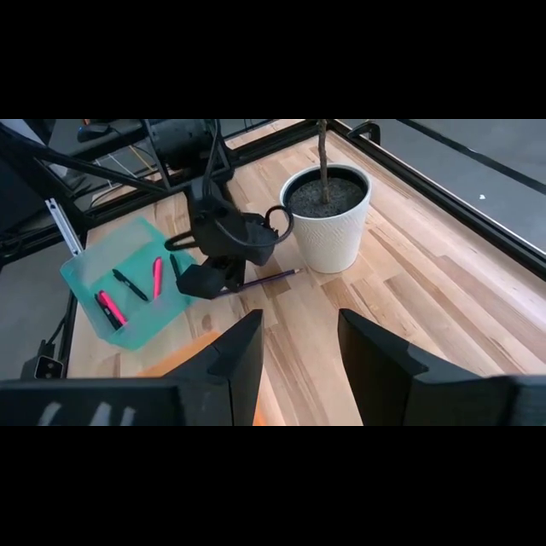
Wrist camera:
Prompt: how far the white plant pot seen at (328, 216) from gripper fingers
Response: 30.8 centimetres

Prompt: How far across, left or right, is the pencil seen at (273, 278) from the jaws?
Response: 1.9 centimetres to the left

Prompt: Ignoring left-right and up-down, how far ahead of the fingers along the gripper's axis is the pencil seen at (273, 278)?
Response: 36.4 centimetres

